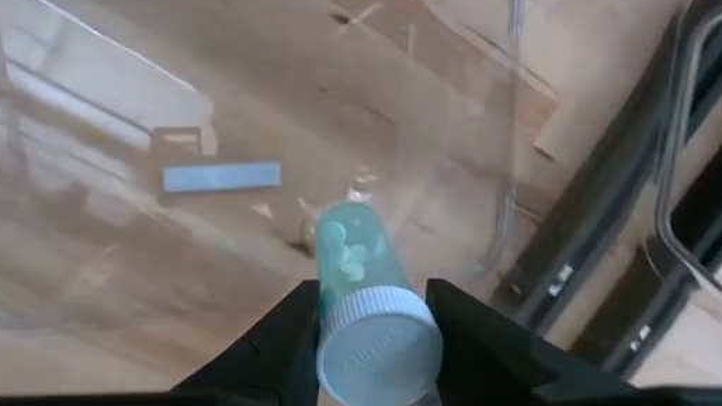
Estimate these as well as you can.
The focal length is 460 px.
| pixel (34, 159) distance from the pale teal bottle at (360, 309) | 5.8 inches |
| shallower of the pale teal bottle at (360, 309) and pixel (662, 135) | the pale teal bottle at (360, 309) |
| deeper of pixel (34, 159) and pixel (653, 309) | pixel (653, 309) |
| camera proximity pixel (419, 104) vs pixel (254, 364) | pixel (254, 364) |
